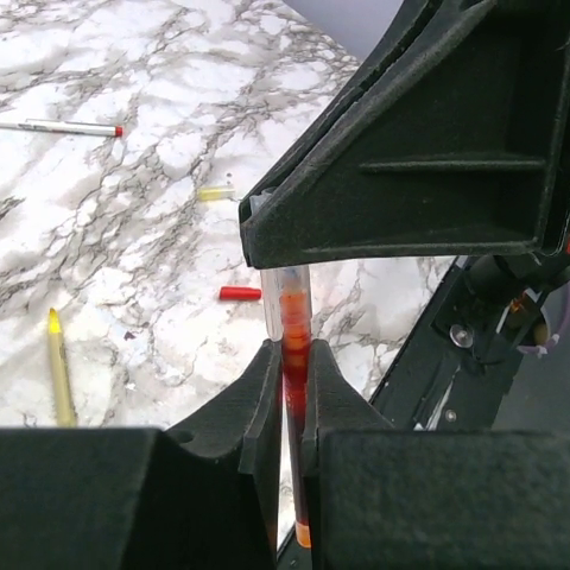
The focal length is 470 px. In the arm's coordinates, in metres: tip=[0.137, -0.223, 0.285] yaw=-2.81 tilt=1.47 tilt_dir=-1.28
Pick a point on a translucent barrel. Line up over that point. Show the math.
Translucent barrel: at (290, 314)
Going straight down, the gripper lands at: (298, 349)
Offset right in the picture ≈ -0.007 m
Offset up in the picture ≈ 0.004 m
Picture right, in the arm's axes = (cos(yaw), sin(yaw)) = (cos(-2.81), sin(-2.81)) = (-0.946, -0.326)
Picture up, in the arm's axes = (-sin(yaw), cos(yaw)) = (0.326, -0.946)
Move = offset right · picture right + offset up · picture up = -0.007 · (-0.946, -0.326) + 0.004 · (0.326, -0.946) = (0.008, -0.002) m
New position = tip + move = (0.137, -0.223) + (0.008, -0.002) = (0.145, -0.225) m
Distance to move = √(0.008² + (-0.002)²) = 0.008 m
Lined up before the move (within 0.02 m)? 0.008 < 0.02, so yes
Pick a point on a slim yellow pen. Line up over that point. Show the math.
Slim yellow pen: at (58, 374)
Going straight down, the gripper lands at: (298, 349)
Offset right in the picture ≈ -0.119 m
Offset up in the picture ≈ 0.080 m, after correcting for the viewing angle (in raw pixels, the point is below the landing spot)
Picture right, in the arm's axes = (cos(yaw), sin(yaw)) = (cos(-2.81), sin(-2.81)) = (-0.946, -0.326)
Picture up, in the arm's axes = (-sin(yaw), cos(yaw)) = (0.326, -0.946)
Move = offset right · picture right + offset up · picture up = -0.119 · (-0.946, -0.326) + 0.080 · (0.326, -0.946) = (0.139, -0.037) m
New position = tip + move = (0.137, -0.223) + (0.139, -0.037) = (0.276, -0.260) m
Distance to move = √(0.139² + (-0.037)²) = 0.144 m
Lined up before the move (within 0.02 m)? 0.144 ≥ 0.02, so no
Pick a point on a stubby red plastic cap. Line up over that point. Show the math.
Stubby red plastic cap: at (241, 293)
Going straight down, the gripper lands at: (298, 349)
Offset right in the picture ≈ 0.017 m, after correcting for the viewing angle (in raw pixels, the point is left of the landing spot)
Offset up in the picture ≈ 0.184 m
Picture right, in the arm's axes = (cos(yaw), sin(yaw)) = (cos(-2.81), sin(-2.81)) = (-0.946, -0.326)
Picture up, in the arm's axes = (-sin(yaw), cos(yaw)) = (0.326, -0.946)
Move = offset right · picture right + offset up · picture up = 0.017 · (-0.946, -0.326) + 0.184 · (0.326, -0.946) = (0.044, -0.180) m
New position = tip + move = (0.137, -0.223) + (0.044, -0.180) = (0.181, -0.403) m
Distance to move = √(0.044² + (-0.180)²) = 0.185 m
Lined up before the move (within 0.02 m)? 0.185 ≥ 0.02, so no
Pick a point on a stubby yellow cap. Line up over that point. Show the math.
Stubby yellow cap: at (217, 191)
Going straight down, the gripper lands at: (298, 349)
Offset right in the picture ≈ -0.021 m
Offset up in the picture ≈ 0.307 m
Picture right, in the arm's axes = (cos(yaw), sin(yaw)) = (cos(-2.81), sin(-2.81)) = (-0.946, -0.326)
Picture up, in the arm's axes = (-sin(yaw), cos(yaw)) = (0.326, -0.946)
Move = offset right · picture right + offset up · picture up = -0.021 · (-0.946, -0.326) + 0.307 · (0.326, -0.946) = (0.120, -0.284) m
New position = tip + move = (0.137, -0.223) + (0.120, -0.284) = (0.257, -0.507) m
Distance to move = √(0.120² + (-0.284)²) = 0.308 m
Lined up before the move (within 0.02 m)? 0.308 ≥ 0.02, so no
